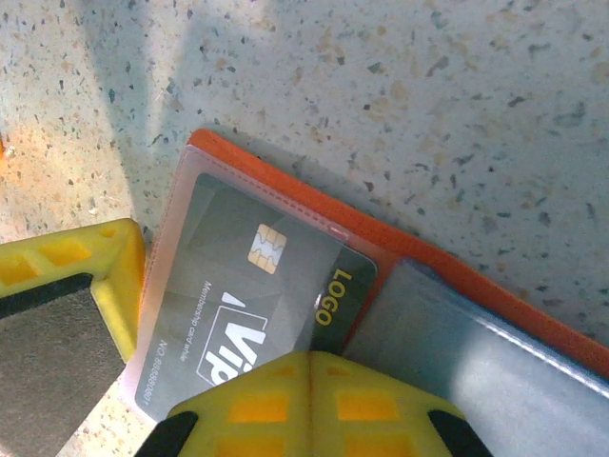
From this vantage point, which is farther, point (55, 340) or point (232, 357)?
point (232, 357)

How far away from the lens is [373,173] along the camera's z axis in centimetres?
8.9

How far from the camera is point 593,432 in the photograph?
0.234 ft

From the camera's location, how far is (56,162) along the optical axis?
0.144 metres

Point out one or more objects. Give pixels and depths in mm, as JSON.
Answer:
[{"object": "card", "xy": [248, 304], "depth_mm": 102}]

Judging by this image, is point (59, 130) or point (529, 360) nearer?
point (529, 360)

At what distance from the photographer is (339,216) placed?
0.292ft

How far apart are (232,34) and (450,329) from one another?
9.2cm

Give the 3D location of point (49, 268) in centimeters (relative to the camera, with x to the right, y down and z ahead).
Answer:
(-6.0, 0.9, 8.6)

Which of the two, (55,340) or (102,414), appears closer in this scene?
(55,340)

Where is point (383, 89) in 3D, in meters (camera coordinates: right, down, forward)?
(0.018, -0.033, 0.085)

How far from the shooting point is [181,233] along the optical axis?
0.359ft

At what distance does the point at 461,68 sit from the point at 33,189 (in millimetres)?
165

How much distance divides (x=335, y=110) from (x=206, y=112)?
0.133 feet

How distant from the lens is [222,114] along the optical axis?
4.16 inches

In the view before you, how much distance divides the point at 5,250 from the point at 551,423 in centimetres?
12.5

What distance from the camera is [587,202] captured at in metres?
0.071

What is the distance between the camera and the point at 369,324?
8.7 cm
